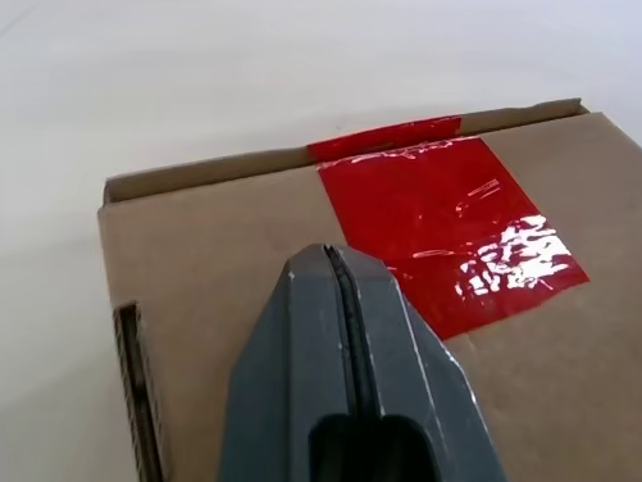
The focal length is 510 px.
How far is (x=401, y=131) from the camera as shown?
0.15 metres

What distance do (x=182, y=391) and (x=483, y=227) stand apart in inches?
2.98

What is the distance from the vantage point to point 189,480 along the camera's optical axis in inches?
3.04

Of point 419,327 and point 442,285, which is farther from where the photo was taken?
point 442,285

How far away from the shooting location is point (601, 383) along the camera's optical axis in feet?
0.33

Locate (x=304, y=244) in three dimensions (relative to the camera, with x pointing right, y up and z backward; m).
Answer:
(-0.004, -0.001, -0.108)

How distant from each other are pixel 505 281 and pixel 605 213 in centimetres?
3.8

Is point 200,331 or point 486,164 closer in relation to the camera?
point 200,331

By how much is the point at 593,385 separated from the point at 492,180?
0.05m

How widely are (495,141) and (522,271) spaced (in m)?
0.04

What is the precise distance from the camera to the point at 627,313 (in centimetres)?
11.1

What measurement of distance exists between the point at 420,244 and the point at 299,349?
0.194 feet

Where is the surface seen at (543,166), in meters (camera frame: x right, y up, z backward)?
(0.059, 0.020, -0.135)

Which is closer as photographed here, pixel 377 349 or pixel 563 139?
pixel 377 349

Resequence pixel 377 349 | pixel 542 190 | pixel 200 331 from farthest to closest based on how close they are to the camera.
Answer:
pixel 542 190 → pixel 200 331 → pixel 377 349

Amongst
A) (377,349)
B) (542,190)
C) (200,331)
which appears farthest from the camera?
(542,190)

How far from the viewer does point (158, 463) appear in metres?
0.08

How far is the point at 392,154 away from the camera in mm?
131

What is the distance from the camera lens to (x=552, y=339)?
0.10m

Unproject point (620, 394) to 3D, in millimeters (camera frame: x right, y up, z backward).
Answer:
(57, -29, -99)

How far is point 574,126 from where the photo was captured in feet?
0.48

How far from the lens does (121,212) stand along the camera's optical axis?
4.27 inches

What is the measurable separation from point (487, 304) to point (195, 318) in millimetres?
60
